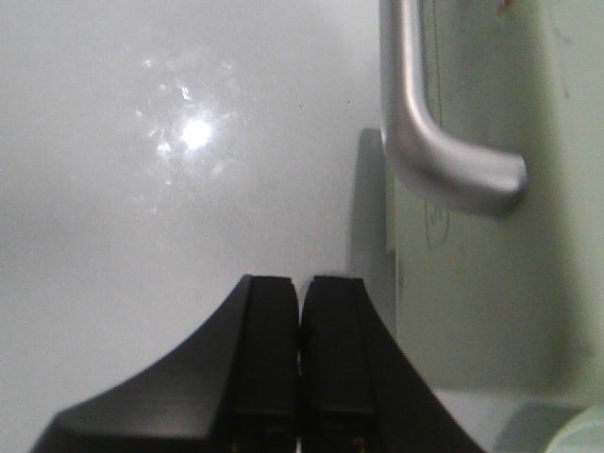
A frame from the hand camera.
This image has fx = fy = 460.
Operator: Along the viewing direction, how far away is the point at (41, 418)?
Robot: 28.4 cm
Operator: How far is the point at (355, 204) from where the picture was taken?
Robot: 38.3 cm
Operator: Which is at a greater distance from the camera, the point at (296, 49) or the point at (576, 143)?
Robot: The point at (296, 49)
